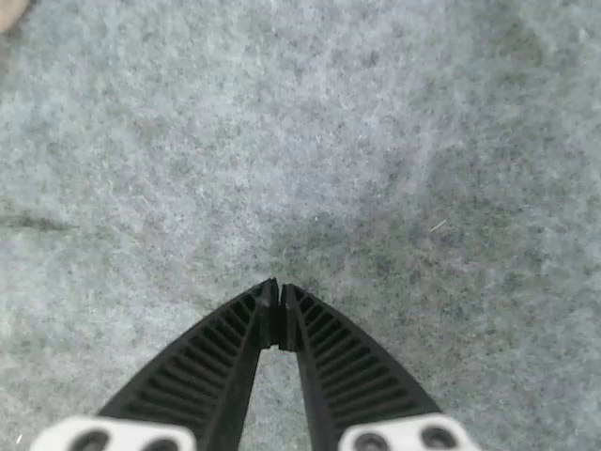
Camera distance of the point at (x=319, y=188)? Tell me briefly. The depth of the point at (x=319, y=188) is 13 centimetres.
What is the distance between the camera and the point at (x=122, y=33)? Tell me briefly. The distance from the camera to the point at (x=122, y=33) is 13 centimetres.
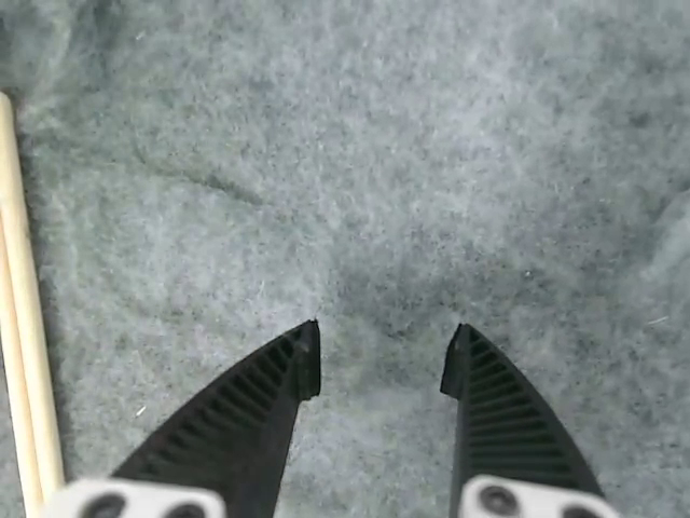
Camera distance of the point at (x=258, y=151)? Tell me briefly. The depth of the point at (x=258, y=151) is 14 centimetres.
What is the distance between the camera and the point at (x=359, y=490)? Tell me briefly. The distance from the camera to the point at (x=359, y=490) is 14 centimetres.
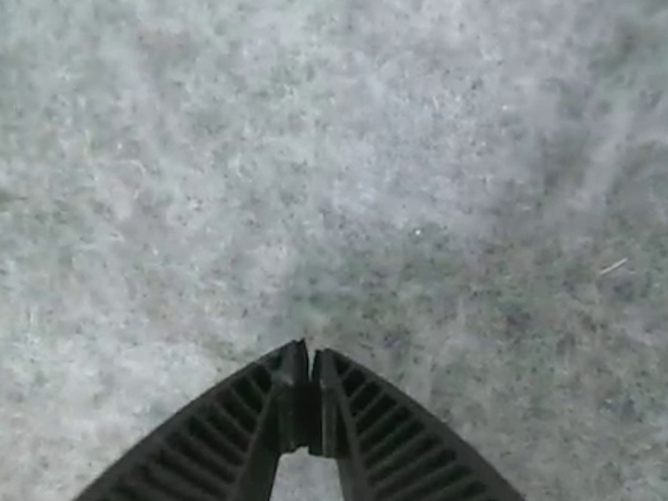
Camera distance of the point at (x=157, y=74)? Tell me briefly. The depth of the point at (x=157, y=74) is 13 centimetres.
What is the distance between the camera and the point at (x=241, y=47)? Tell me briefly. The distance from the camera to the point at (x=241, y=47) is 13 centimetres.
